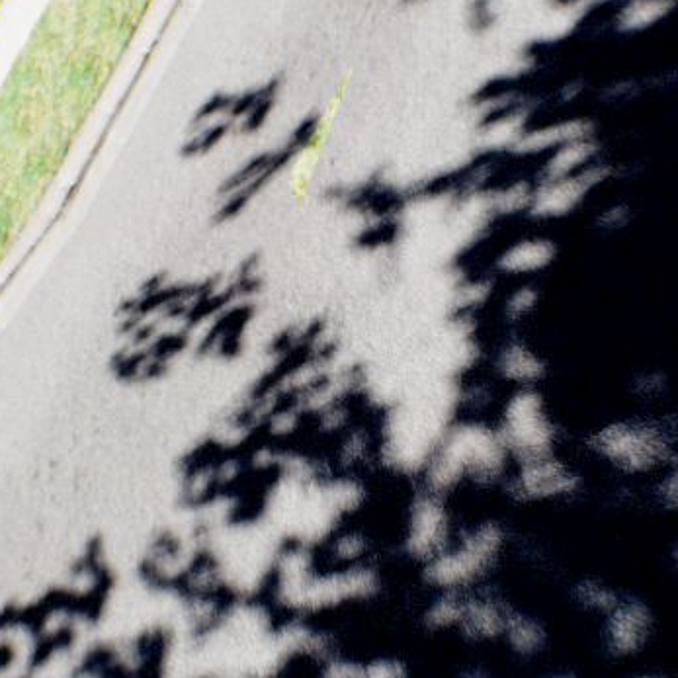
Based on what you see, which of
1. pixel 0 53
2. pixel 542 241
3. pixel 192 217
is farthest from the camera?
pixel 0 53

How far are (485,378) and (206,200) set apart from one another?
2602mm

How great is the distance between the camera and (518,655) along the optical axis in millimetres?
2566

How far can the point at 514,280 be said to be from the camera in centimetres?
307

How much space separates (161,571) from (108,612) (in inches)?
18.2

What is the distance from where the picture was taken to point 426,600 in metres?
2.84

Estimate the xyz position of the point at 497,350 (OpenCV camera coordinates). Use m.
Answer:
(0.78, 0.06, 3.02)

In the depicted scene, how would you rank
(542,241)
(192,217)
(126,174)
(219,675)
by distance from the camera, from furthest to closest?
(126,174) > (192,217) > (219,675) > (542,241)

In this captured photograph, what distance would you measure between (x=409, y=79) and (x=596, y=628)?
318 centimetres

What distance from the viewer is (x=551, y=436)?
9.02ft

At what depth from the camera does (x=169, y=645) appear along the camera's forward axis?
11.7 feet

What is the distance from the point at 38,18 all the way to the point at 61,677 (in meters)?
6.39

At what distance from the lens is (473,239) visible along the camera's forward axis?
327 cm

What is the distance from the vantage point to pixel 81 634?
3939mm

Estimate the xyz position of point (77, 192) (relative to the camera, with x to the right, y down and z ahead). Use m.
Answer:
(-2.25, -1.28, 5.60)

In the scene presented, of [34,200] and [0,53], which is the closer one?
[34,200]

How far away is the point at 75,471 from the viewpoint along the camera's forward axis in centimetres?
443

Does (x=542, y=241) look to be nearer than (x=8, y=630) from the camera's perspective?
Yes

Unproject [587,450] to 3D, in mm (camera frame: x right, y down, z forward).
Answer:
(1085, 482, 2652)

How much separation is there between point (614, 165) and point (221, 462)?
269cm

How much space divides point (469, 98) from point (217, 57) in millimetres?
2446

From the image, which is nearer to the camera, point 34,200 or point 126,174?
point 126,174

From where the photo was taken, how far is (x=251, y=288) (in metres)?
4.08
